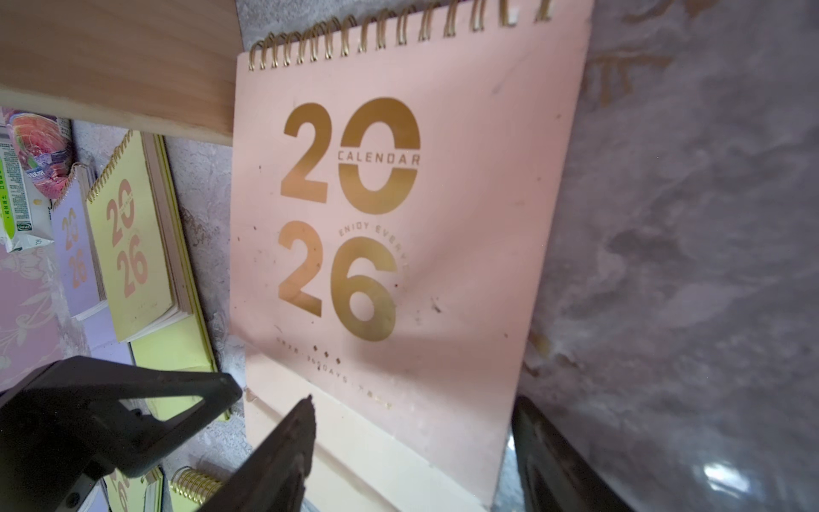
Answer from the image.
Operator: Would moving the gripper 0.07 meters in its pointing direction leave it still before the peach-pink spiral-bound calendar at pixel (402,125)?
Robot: no
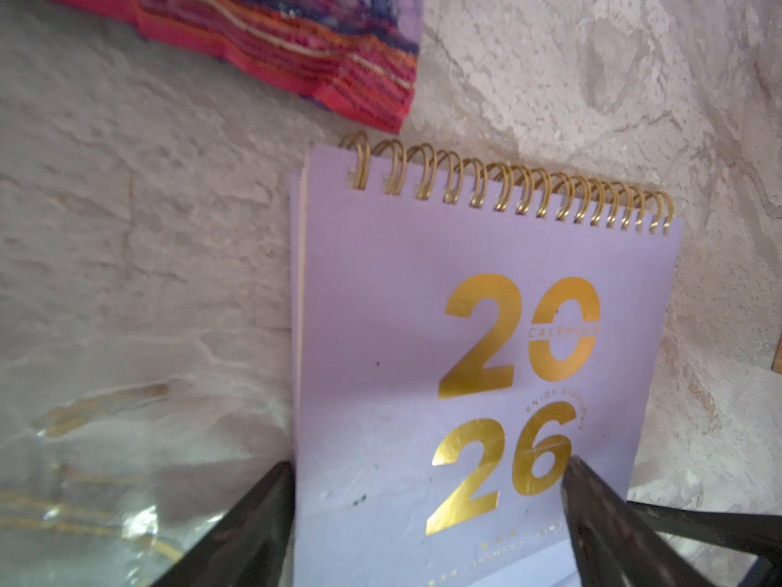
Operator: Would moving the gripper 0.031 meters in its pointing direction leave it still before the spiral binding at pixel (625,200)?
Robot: yes
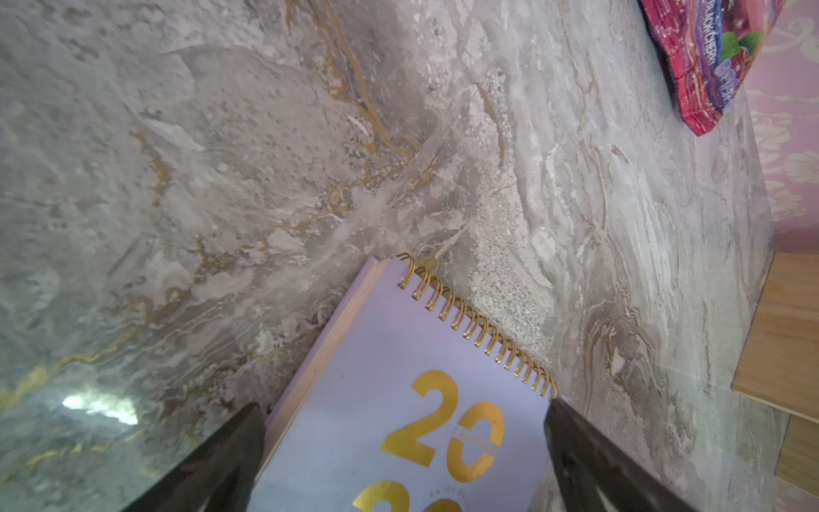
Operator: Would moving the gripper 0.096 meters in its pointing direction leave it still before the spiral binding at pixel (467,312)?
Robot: no
